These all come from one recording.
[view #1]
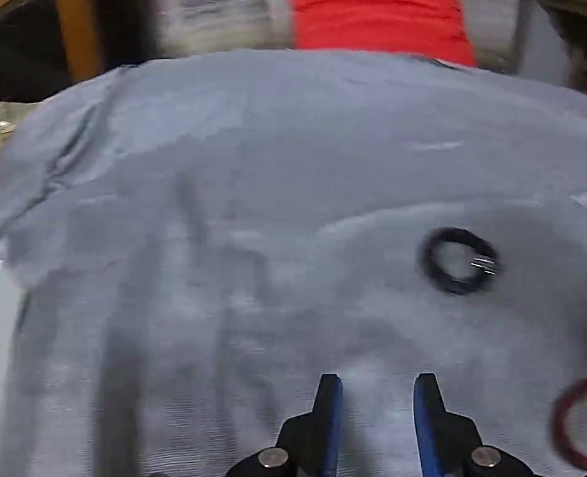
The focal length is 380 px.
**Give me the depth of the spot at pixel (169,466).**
About 6.3 inches

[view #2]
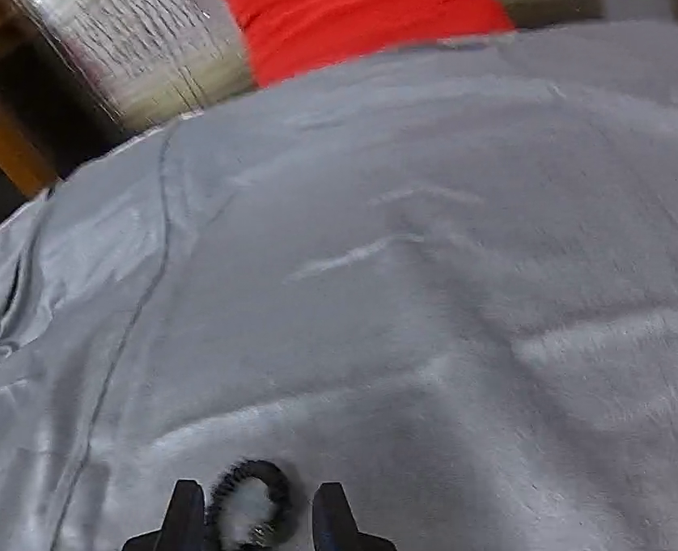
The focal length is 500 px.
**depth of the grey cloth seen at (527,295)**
About 9.8 inches

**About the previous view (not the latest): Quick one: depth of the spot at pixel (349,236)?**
About 11.2 inches

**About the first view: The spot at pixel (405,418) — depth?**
About 6.5 inches

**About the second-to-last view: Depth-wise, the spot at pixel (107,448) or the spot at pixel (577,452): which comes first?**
The spot at pixel (577,452)

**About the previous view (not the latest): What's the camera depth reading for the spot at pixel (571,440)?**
About 5.2 inches

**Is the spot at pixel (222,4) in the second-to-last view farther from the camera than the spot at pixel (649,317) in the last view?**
Yep

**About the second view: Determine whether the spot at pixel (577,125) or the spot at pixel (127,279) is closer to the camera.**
The spot at pixel (577,125)

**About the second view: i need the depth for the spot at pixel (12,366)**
About 19.0 inches

